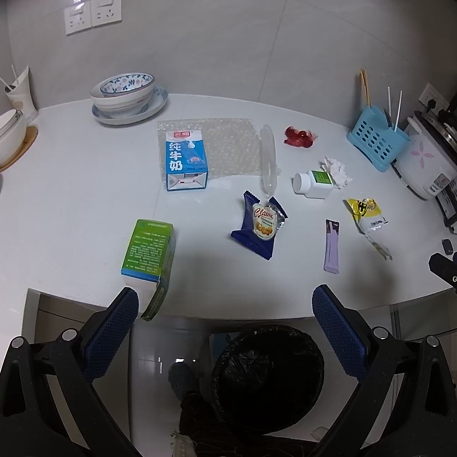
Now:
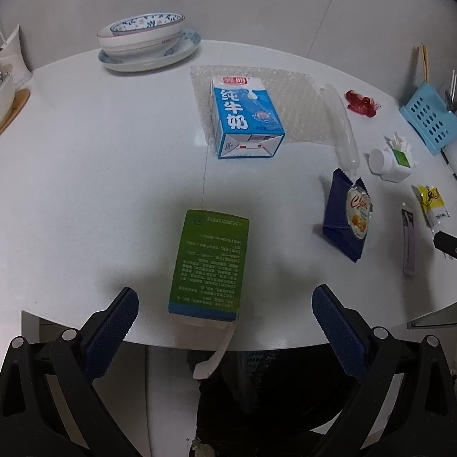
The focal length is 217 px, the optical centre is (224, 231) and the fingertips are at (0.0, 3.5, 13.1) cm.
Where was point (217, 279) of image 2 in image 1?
[149, 256]
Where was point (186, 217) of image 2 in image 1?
[136, 224]
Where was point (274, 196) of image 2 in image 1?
[203, 215]
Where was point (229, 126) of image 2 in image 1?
[170, 169]
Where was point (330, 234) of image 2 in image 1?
[238, 237]
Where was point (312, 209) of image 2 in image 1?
[233, 222]
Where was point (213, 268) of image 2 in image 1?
[148, 250]
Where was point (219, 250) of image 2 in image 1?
[152, 241]
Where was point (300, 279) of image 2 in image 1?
[218, 269]
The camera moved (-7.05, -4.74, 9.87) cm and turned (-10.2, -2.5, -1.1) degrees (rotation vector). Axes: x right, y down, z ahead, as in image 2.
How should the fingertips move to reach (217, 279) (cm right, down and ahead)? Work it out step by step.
Same point in image 1: (149, 256)
Lens distortion: small
Corrected for the turn = (149, 256) rotated by (10.2, 2.5, 1.1) degrees = (160, 216)
Shift in y = 216 - 279 = -63 px
Pixels from centre = 216 - 231 = -15 px
Depth = (focal length * move down - pixels from centre * move ahead) / shift = (217 * (-4.74) - (-15) * 9.87) / (-63) = (-1028.58 - (-148.05)) / (-63) = -880.53 / (-63) = 14.0 cm
Right of the camera = (x - centre x) * depth / focal length = (217 - 224) * 14.0 / 217 = -0.5 cm
Down from the camera = (y - centre y) * depth / focal length = (279 - 231) * 14.0 / 217 = 3.1 cm
Offset = (right, down, depth) - fingertips = (-0.5, 3.1, 14.0) - (0.0, 3.5, 13.1) = (-0.5, -0.4, 0.9) cm
Between the fingers? maybe
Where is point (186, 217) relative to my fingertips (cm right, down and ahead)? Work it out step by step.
Same point in image 1: (136, 224)
Lens distortion: too large to triangulate
Depth ~ 15.4 cm
Right of the camera = (x - centre x) * depth / focal length = (186 - 224) * 15.4 / 217 = -2.7 cm
Down from the camera = (y - centre y) * depth / focal length = (217 - 231) * 15.4 / 217 = -1.0 cm
Offset = (right, down, depth) - fingertips = (-2.7, -1.0, 15.4) - (0.0, 3.5, 13.1) = (-2.7, -4.5, 2.3) cm
Between the fingers? no
